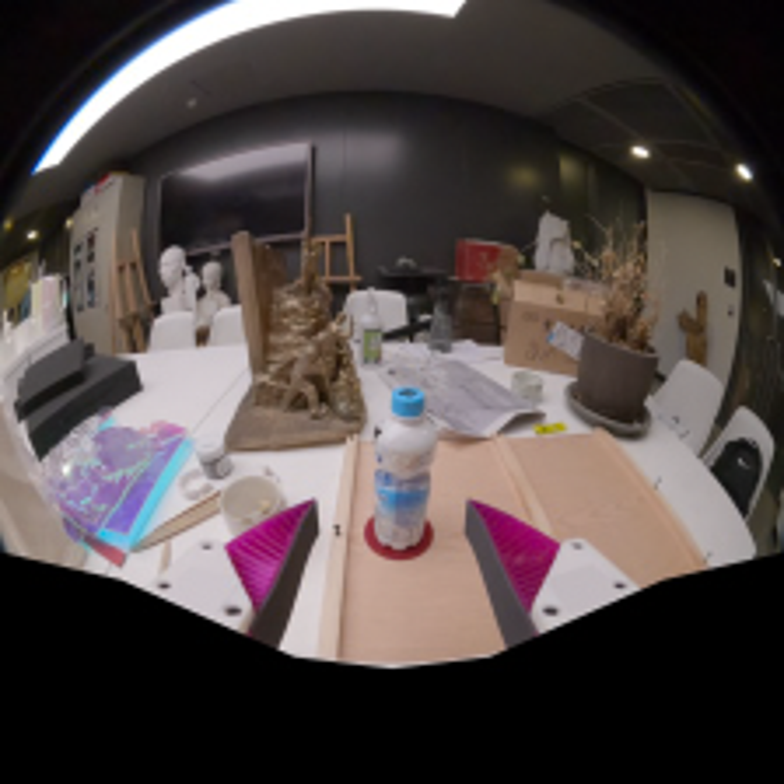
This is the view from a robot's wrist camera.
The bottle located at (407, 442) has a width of 5 centimeters.
